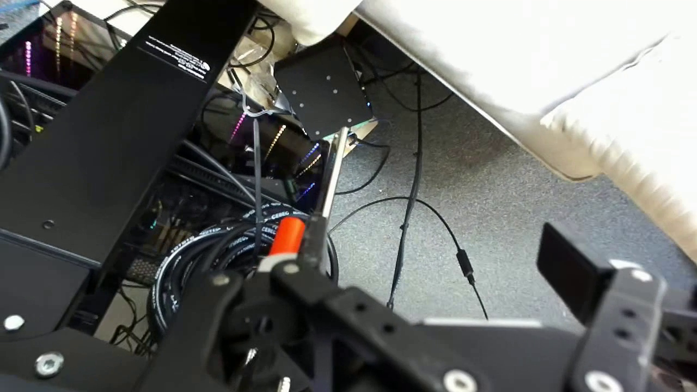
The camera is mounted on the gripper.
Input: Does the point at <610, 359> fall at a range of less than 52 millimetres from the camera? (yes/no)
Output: No.
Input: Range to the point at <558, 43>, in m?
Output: Approximately 0.346 metres.
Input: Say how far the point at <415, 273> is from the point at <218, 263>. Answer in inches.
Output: Approximately 44.1 inches.
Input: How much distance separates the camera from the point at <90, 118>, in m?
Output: Approximately 0.302 metres.
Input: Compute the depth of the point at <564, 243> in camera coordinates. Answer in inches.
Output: Approximately 5.6 inches.
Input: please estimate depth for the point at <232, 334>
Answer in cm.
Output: Approximately 10.4 centimetres.
